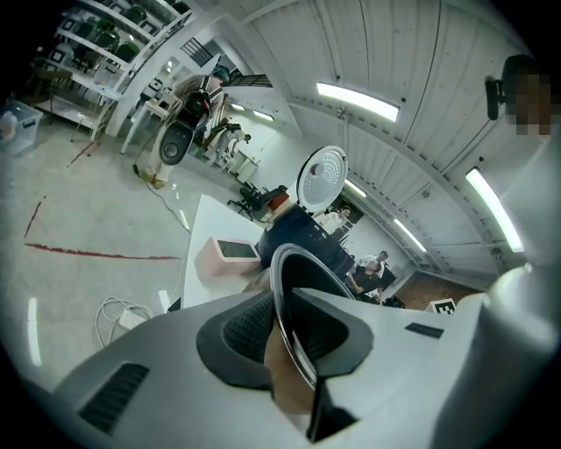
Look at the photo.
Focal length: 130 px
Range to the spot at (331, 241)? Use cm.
33

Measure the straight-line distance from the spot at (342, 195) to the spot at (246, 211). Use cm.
353

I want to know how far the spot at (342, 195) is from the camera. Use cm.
455

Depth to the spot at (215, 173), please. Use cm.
297

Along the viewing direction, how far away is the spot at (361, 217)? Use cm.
426

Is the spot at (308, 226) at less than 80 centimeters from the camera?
Yes

